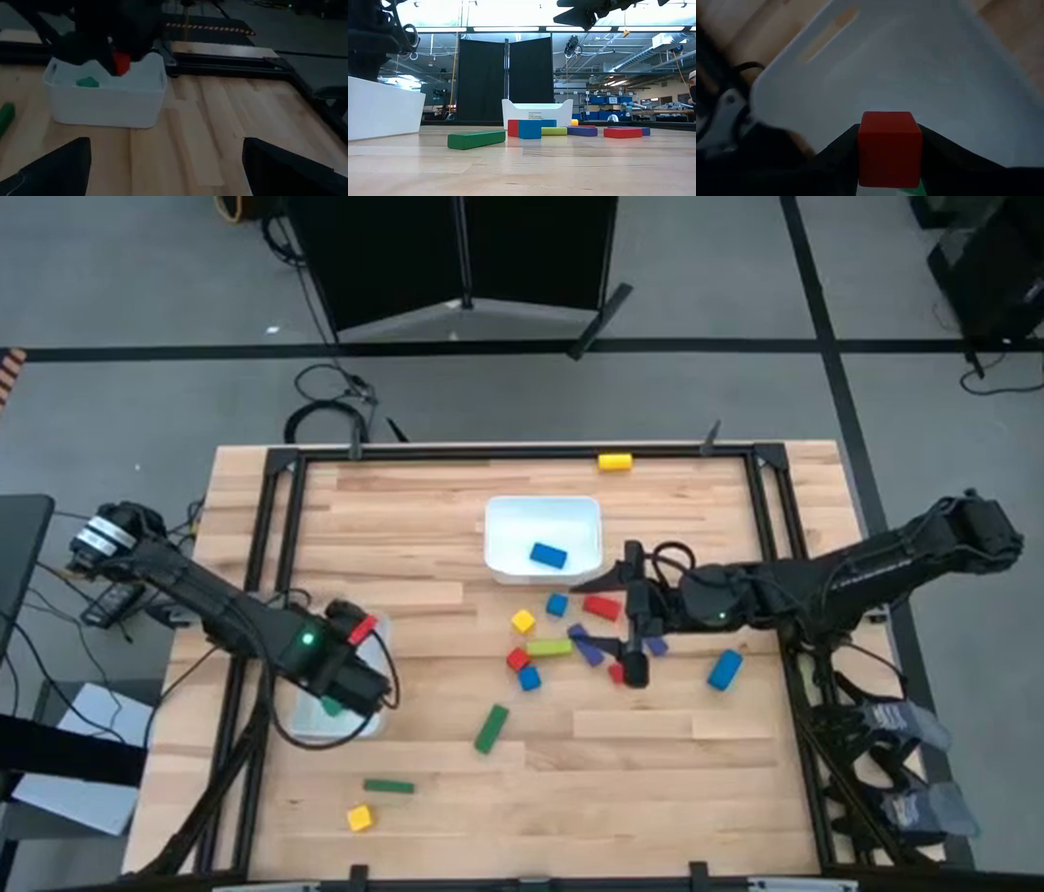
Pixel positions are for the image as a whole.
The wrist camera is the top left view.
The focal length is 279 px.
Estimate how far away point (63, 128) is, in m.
0.46
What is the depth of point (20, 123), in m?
0.46
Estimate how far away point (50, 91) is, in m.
0.42
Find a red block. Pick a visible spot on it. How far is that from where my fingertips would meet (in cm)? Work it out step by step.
Where the fingertips would meet: at (169, 148), depth ≈ 10.9 cm
Red block: at (121, 63), depth ≈ 45.3 cm
Forward = object depth − fingertip depth = 45.3 − 10.9 = 34.4 cm
Right of the fingertips ≈ -4.5 cm
Down from the fingertips ≈ -7.9 cm
Total distance = √(forward² + right² + down²) = √(34.4² + (-4.5)² + (-7.9)²) = 35.6 cm
